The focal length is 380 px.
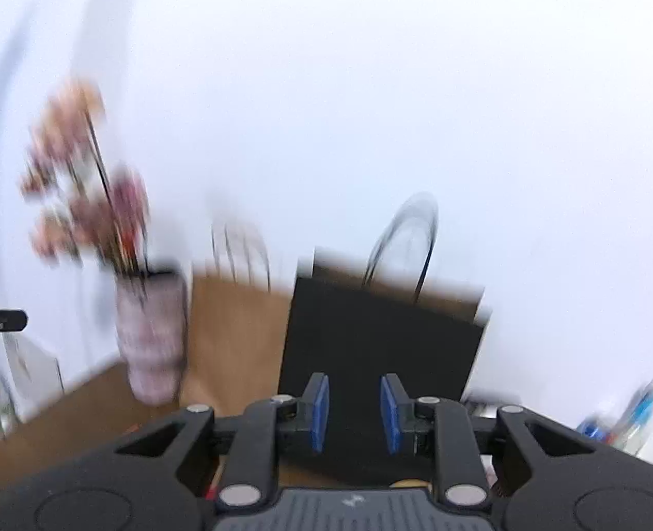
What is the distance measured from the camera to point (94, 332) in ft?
2.675

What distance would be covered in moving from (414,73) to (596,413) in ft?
2.018

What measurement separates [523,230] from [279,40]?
1.534 ft

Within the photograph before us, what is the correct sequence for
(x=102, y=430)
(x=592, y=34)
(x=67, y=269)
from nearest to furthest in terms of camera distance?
(x=592, y=34)
(x=102, y=430)
(x=67, y=269)

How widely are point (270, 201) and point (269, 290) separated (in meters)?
0.138

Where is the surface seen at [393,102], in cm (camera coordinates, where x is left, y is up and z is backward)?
(-9.0, 23.2, -50.3)

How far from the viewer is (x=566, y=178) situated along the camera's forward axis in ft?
1.467

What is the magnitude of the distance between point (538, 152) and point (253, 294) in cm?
46.3

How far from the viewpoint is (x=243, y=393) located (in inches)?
23.25

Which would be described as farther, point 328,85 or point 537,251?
point 328,85

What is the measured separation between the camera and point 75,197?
45.9 centimetres

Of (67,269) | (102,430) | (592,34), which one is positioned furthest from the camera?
(67,269)

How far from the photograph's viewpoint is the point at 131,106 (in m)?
0.644

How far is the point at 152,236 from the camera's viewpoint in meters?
0.684

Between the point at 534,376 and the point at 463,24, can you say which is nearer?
the point at 463,24

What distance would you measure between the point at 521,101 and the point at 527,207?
0.151 meters

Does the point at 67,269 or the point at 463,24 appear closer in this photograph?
the point at 463,24

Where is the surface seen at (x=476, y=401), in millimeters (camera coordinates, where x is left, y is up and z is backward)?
(-216, -197, -504)

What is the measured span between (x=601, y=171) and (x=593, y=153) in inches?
1.06

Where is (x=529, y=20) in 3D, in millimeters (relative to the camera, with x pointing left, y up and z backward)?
(-278, 358, -411)

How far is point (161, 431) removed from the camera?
0.077 metres

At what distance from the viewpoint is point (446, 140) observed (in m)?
0.492

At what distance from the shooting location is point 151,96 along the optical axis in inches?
24.59
